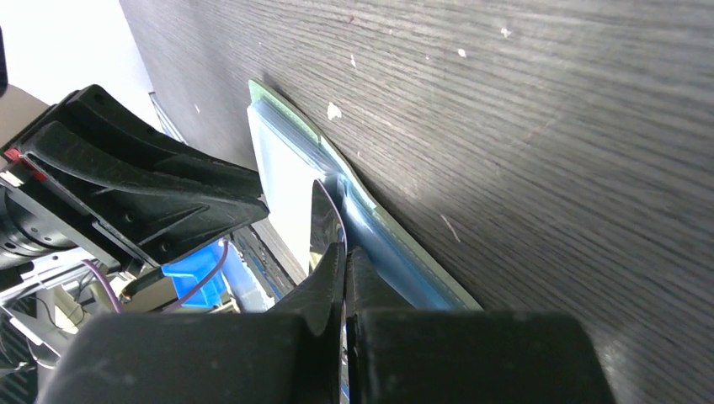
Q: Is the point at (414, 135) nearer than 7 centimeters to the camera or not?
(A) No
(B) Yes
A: (A)
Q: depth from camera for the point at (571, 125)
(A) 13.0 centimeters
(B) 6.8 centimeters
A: (B)
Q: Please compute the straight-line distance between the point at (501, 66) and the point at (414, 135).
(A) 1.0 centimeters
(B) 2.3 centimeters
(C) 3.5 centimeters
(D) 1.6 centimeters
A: (C)
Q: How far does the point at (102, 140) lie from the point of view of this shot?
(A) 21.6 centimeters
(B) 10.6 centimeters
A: (A)
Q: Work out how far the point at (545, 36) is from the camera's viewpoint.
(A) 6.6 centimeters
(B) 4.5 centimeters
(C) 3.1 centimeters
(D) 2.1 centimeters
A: (A)
